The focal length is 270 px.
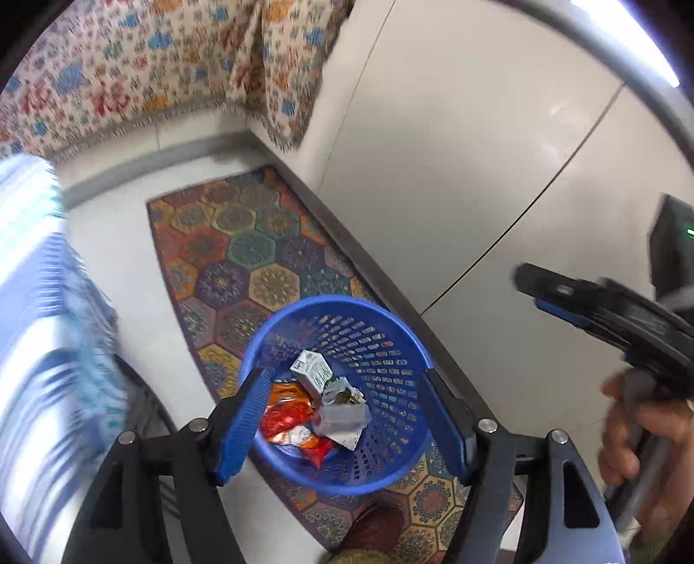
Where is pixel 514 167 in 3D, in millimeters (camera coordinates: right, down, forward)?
(257, -192, 302)

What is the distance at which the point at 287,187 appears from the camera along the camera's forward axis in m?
0.85

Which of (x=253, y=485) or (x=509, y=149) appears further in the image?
(x=253, y=485)

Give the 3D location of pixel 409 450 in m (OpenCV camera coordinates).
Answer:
(0.088, 0.204, 0.300)

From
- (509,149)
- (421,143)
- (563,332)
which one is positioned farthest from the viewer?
(421,143)

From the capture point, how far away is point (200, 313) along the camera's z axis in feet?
1.77

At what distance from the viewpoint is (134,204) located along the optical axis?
622mm

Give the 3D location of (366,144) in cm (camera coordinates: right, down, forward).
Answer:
(5.0, -31.9, 49.2)

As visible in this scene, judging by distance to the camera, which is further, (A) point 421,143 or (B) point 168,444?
(A) point 421,143

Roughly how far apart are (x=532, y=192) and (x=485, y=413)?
507mm

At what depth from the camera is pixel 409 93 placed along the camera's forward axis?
362 mm

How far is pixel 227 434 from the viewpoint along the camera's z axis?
2.67 inches

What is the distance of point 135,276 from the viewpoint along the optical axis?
521mm

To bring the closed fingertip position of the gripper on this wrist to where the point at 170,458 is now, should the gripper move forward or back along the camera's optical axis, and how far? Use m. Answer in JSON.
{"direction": "back", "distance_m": 0.074}

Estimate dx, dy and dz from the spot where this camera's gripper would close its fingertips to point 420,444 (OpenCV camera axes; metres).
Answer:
(0.099, 0.154, 0.157)

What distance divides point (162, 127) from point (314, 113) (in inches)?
20.24

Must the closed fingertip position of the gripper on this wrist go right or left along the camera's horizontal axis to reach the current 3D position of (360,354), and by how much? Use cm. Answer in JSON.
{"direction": "right", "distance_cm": 3.0}

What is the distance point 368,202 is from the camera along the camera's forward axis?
563 mm

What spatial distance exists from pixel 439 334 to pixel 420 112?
18.25 inches

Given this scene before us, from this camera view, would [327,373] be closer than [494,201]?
No

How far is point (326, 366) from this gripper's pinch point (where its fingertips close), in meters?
0.34

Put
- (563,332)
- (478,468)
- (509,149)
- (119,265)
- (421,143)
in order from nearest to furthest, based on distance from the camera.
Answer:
(478,468) < (509,149) < (563,332) < (421,143) < (119,265)

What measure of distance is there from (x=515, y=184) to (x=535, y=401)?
42.2cm

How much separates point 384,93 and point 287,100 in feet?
0.94

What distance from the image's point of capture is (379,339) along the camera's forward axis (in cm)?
38.1

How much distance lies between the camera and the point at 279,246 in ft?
2.31

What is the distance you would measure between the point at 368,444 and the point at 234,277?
47.9cm
